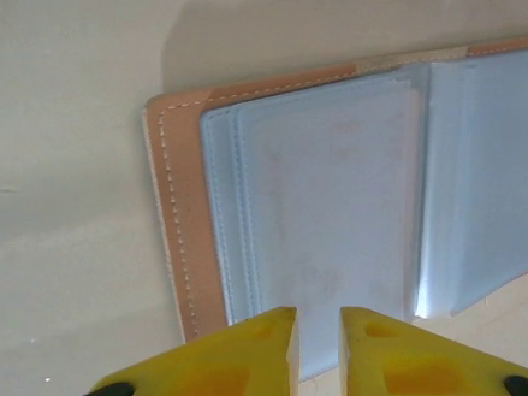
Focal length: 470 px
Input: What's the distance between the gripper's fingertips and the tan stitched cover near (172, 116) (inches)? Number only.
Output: 2.4
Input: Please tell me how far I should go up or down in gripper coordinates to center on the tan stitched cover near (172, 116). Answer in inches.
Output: up by 1.2
